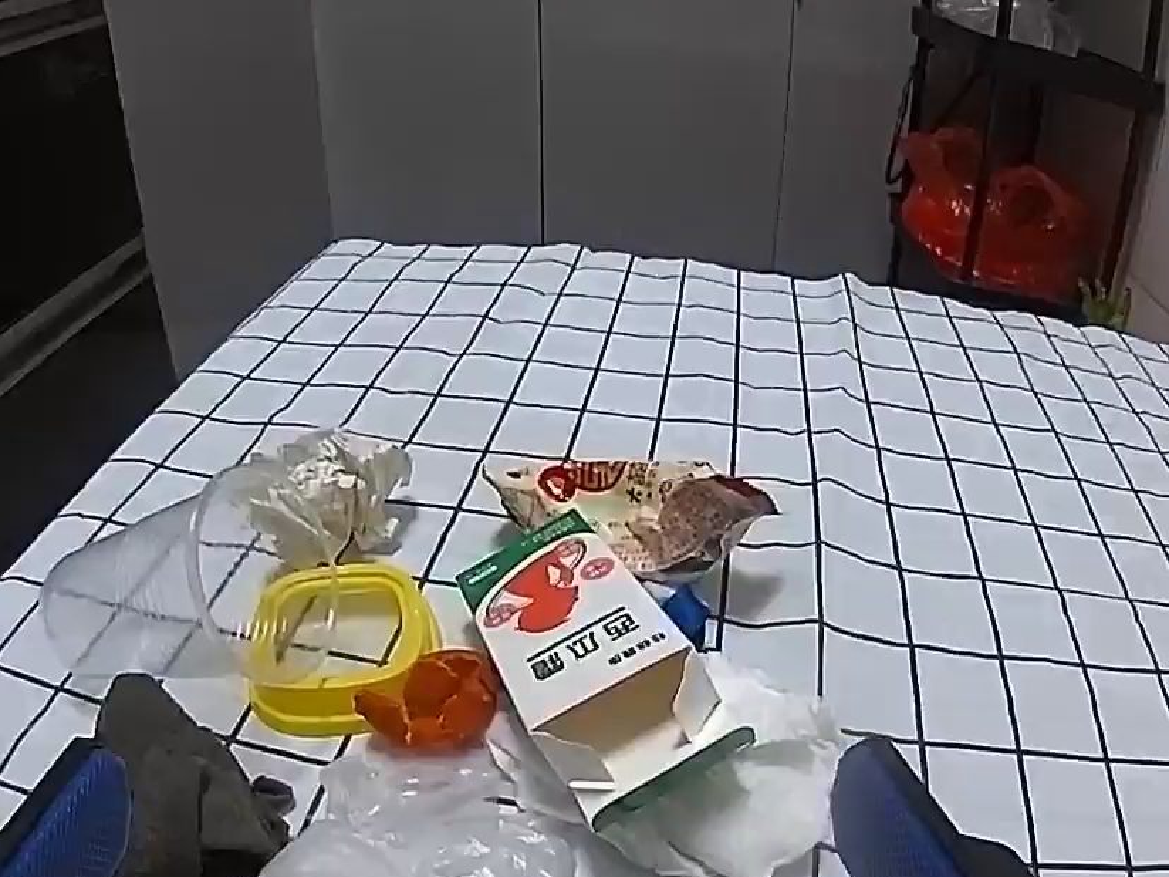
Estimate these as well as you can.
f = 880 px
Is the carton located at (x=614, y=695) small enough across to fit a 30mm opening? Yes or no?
no
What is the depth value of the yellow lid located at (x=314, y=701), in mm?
282mm
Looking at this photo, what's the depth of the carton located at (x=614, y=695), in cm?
22.9cm
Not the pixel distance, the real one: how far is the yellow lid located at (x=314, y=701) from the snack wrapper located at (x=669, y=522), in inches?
5.5in
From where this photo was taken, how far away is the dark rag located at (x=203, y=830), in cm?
21.3cm
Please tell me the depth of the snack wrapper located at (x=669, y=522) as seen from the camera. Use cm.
31.0cm
